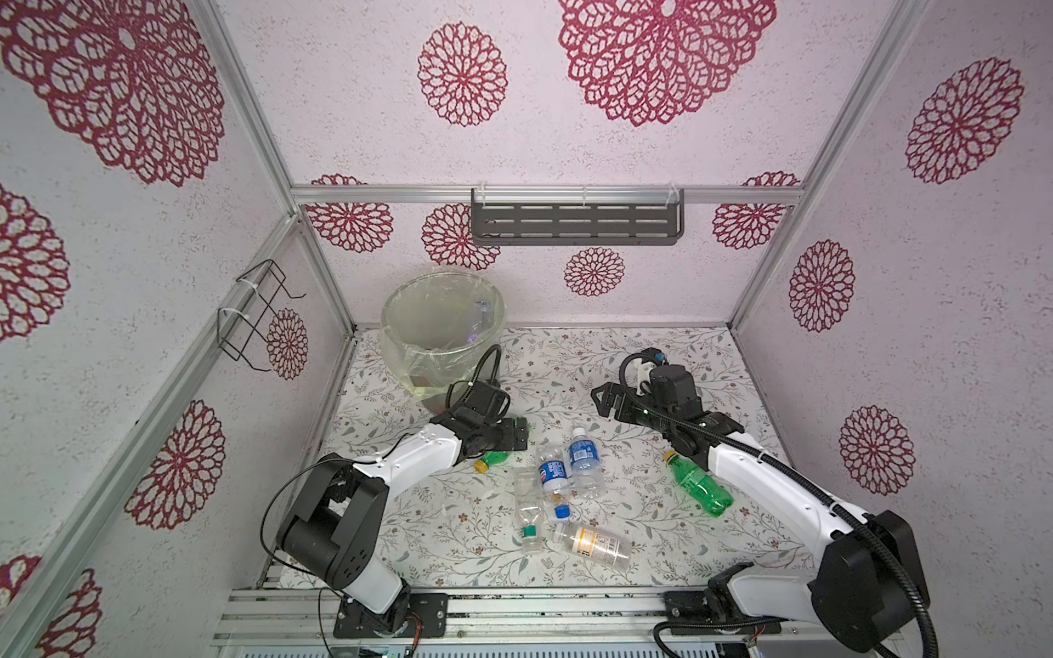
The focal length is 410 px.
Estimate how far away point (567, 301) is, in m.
1.230
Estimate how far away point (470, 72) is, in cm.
77.5
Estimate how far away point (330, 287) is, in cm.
113.6
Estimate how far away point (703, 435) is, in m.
0.587
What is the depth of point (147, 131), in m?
0.605
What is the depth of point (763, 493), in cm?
51.5
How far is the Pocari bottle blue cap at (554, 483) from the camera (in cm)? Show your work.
Real size ≈ 17.1 cm
Edge pixels: (550, 445), (558, 521)
Size in pixels = √((558 − 550)² + (521 − 445)²) = 76 px
Distance = focal length × real size / size in pixels = 410 × 17.1 / 76 = 92.3 cm
